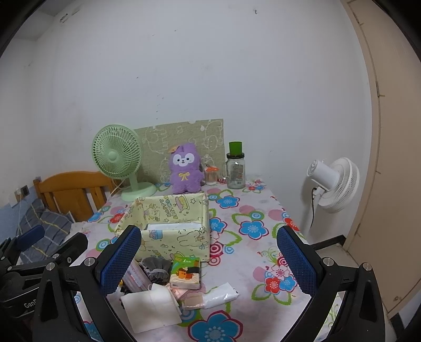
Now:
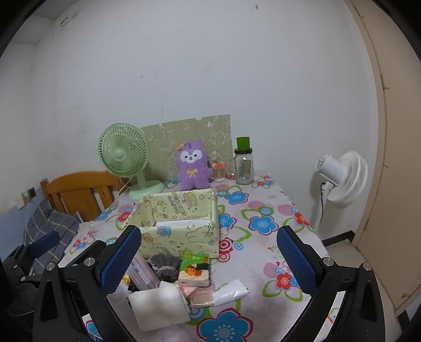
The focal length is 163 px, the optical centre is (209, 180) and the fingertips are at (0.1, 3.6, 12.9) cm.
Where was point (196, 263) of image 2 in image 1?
[187, 266]
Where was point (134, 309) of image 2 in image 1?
[127, 311]
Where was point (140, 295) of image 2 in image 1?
[132, 297]
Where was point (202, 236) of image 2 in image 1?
[193, 240]
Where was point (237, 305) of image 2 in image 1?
[227, 307]
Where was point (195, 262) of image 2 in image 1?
[186, 265]
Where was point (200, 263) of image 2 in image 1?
[190, 267]
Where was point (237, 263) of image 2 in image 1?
[227, 267]
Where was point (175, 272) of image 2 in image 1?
[167, 274]
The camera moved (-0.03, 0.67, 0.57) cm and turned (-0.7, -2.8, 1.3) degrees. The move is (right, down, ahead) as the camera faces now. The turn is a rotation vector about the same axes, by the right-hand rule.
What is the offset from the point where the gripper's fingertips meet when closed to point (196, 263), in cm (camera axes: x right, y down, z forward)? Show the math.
Same point in image 1: (187, 266)
Lens distortion: too large to triangulate
Estimated depth ≈ 27.6 cm
Right of the camera ≈ -2.5 cm
Down from the camera ≈ 15.5 cm
Offset = (right, down, depth) - fingertips = (-2.5, 15.5, 27.6) - (0.1, 3.6, 12.9) = (-2.6, 11.9, 14.7) cm
Would closing now pinch that exact spot? no
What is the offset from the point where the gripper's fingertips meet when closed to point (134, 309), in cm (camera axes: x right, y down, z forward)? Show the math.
Same point in image 1: (127, 311)
Lens distortion: too large to triangulate
Estimated depth ≈ 17.8 cm
Right of the camera ≈ -12.1 cm
Down from the camera ≈ 20.9 cm
Offset = (right, down, depth) - fingertips = (-12.1, 20.9, 17.8) - (0.1, 3.6, 12.9) = (-12.2, 17.3, 4.9) cm
Would closing now pinch that exact spot? no
